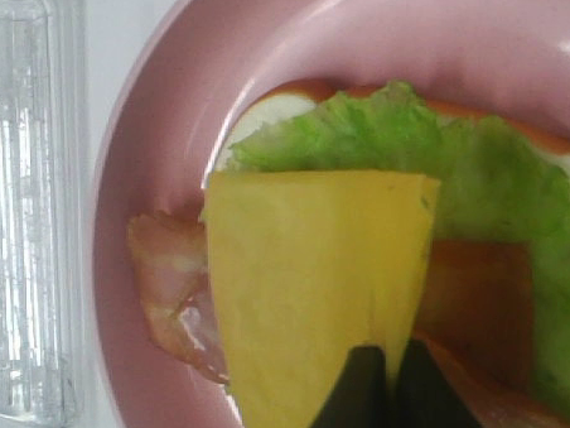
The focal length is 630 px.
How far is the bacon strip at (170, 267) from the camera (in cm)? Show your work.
True size ≈ 4.4 cm
Edges: (162, 212), (185, 361)
Size in the image = √((185 − 162)² + (361 − 212)²) = 151 px
Depth = focal length × true size / size in the image = 630 × 4.4 / 151 = 18.4 cm
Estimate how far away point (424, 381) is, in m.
0.100
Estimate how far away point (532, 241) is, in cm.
13.7
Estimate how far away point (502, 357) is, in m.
0.141
